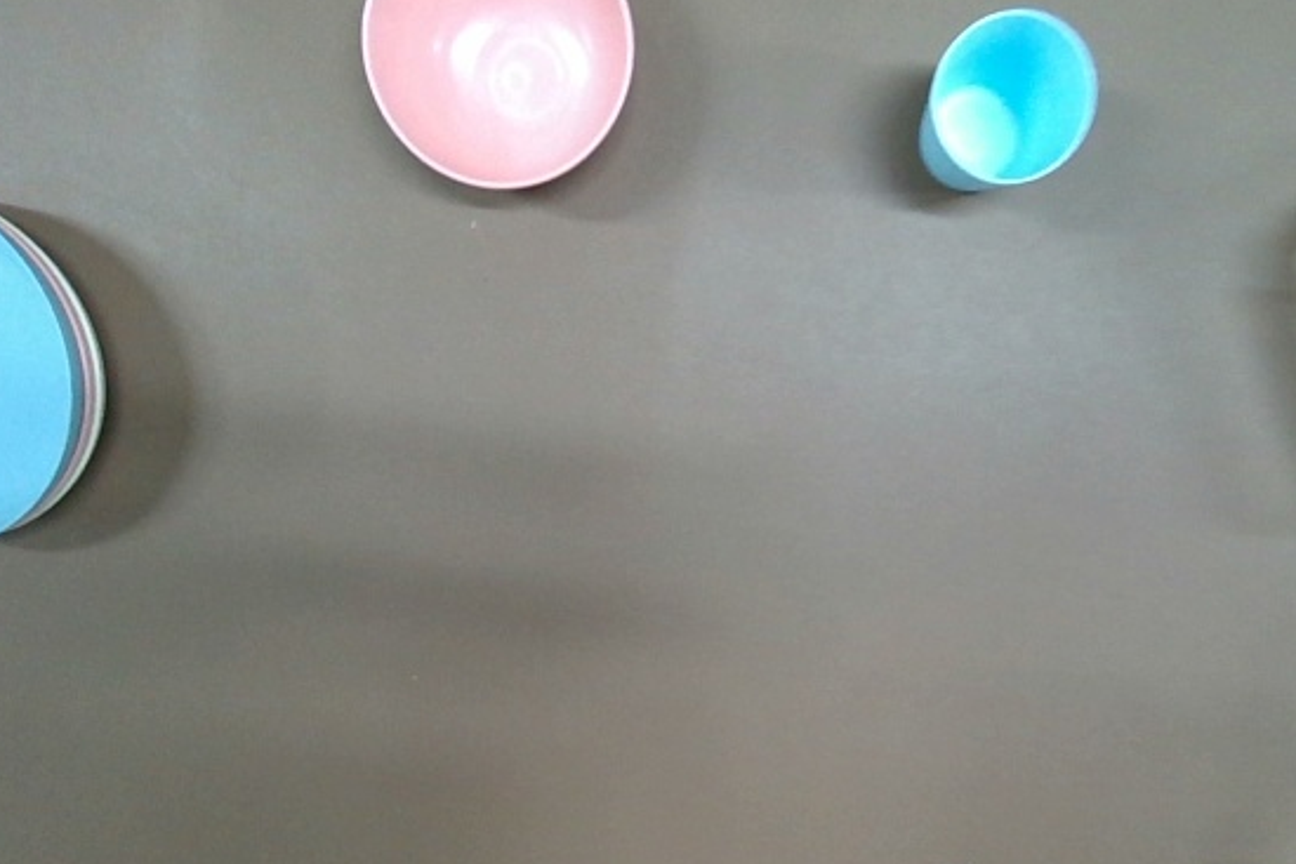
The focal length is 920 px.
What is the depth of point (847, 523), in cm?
55.3
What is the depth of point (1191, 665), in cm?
57.2
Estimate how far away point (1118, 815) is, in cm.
59.3
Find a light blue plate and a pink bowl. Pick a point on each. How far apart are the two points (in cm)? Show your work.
Light blue plate: pixel (22, 347), depth ≈ 50.6 cm
Pink bowl: pixel (498, 78), depth ≈ 49.4 cm
Offset across the image ≈ 30.6 cm
Depth offset = 50.6 − 49.4 = 1.2 cm
Total distance = √(offset across the image² + depth offset²) = √(30.6² + 1.2²) = 30.6 cm
